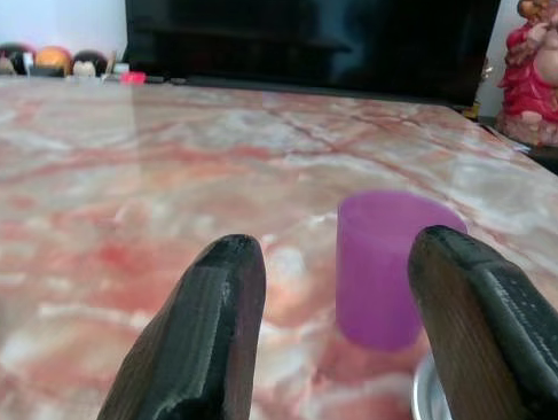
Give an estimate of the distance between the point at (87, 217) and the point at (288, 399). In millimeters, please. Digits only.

247

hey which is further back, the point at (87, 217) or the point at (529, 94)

point at (529, 94)

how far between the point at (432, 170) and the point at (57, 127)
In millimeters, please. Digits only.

472

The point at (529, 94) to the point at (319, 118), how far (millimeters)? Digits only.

866

